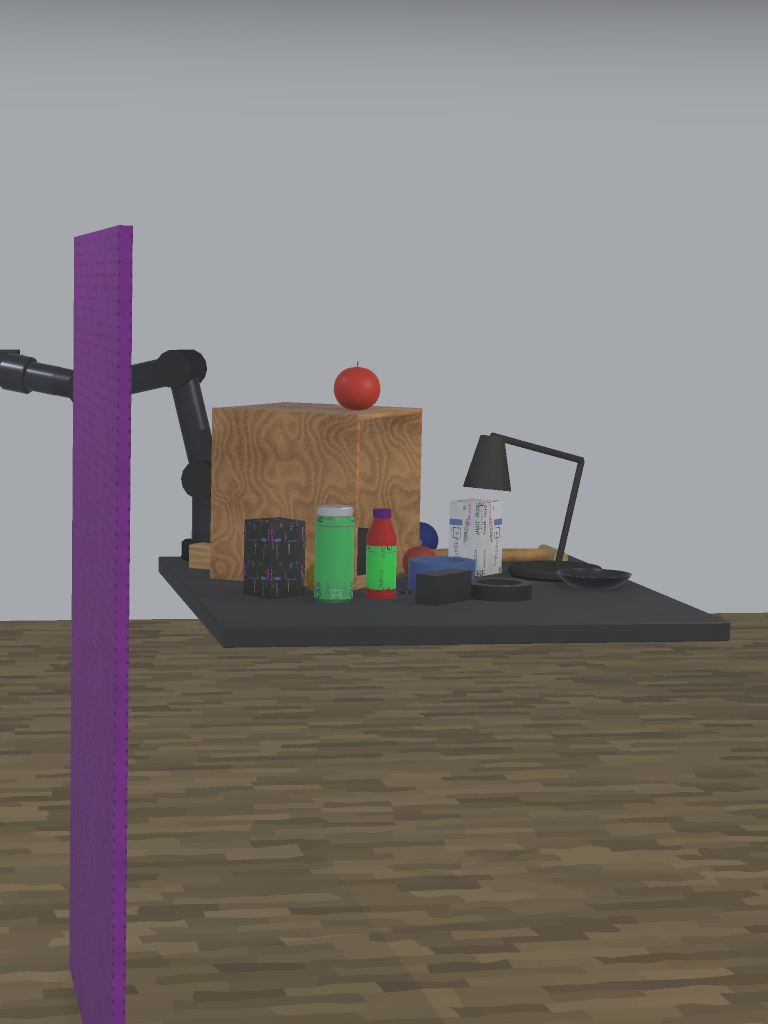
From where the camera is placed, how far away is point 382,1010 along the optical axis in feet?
12.716

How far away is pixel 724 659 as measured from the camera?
7715mm

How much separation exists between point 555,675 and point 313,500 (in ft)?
12.361

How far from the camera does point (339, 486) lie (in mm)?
3635

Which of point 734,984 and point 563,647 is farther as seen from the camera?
point 563,647

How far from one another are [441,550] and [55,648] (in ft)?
12.648

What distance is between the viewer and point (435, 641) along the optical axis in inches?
129.10

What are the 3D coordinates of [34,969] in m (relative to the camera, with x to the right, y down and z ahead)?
(-0.643, 0.842, 4.066)

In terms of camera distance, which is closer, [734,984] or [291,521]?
[291,521]

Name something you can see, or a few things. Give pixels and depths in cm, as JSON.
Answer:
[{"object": "bottle", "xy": [381, 556], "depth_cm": 353.6}, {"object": "jar", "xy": [334, 553], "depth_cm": 347.4}]

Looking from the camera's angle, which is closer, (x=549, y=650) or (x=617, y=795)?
(x=617, y=795)

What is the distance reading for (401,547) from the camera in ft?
12.725

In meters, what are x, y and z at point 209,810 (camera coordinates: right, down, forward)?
(-0.421, 0.720, 5.330)

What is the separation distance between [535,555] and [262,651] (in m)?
3.711

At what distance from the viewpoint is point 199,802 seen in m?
5.411

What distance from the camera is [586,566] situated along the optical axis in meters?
3.877

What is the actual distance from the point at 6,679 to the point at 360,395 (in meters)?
3.601

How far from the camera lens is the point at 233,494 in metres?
3.719
